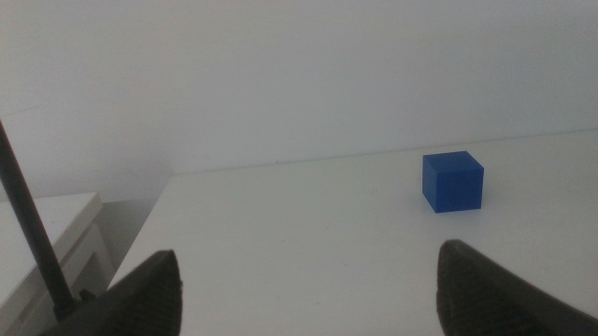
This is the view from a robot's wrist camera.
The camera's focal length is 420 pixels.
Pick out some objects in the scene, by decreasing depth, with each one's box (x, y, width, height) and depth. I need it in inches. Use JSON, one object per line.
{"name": "blue cube", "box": [422, 151, 62, 62], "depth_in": 18.1}
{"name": "white cabinet", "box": [0, 193, 114, 143], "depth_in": 16.6}
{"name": "black metal pole", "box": [0, 120, 77, 200], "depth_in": 15.2}

